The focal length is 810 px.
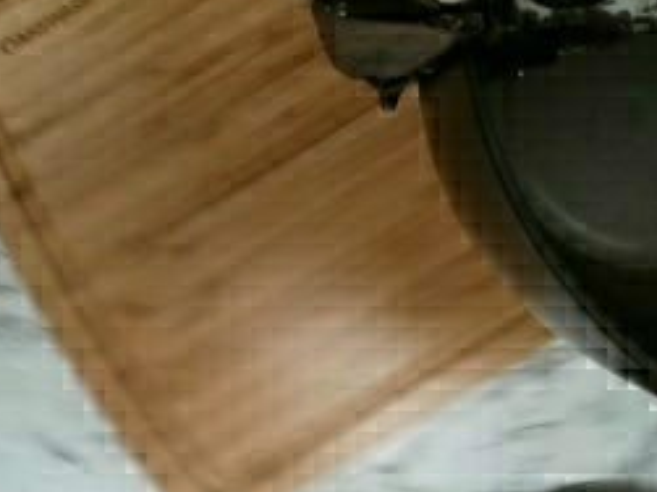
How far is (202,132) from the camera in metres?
0.378

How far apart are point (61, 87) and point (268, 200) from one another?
112 millimetres

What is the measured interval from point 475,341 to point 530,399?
0.044 m

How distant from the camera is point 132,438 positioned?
1.205 feet

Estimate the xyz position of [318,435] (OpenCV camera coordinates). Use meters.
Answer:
(-0.005, 0.086, 0.370)

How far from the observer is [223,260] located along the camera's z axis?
373mm

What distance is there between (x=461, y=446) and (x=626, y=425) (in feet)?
0.258

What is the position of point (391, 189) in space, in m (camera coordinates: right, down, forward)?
(0.029, -0.026, 0.381)

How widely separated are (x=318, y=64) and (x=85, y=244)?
0.139 m

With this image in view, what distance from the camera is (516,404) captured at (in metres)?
0.394

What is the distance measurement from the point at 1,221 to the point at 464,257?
0.217 meters

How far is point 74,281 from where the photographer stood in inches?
14.54

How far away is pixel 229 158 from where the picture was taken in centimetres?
37.7

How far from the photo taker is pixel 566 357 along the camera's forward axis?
396 millimetres

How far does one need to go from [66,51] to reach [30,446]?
0.189 m

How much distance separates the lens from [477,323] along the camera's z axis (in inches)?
14.86

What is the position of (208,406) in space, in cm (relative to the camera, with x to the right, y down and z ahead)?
(-5.5, 7.4, 36.8)

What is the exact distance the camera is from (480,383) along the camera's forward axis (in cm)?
37.6
